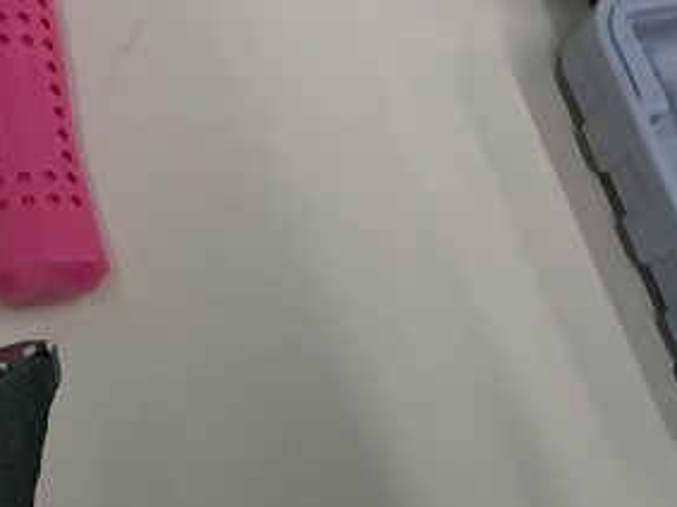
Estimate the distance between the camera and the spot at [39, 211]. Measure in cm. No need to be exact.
16
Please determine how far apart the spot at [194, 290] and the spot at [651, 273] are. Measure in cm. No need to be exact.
11
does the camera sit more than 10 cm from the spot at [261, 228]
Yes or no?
Yes.
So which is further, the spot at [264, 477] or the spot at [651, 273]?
spot at [651, 273]
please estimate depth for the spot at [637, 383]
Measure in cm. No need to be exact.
22
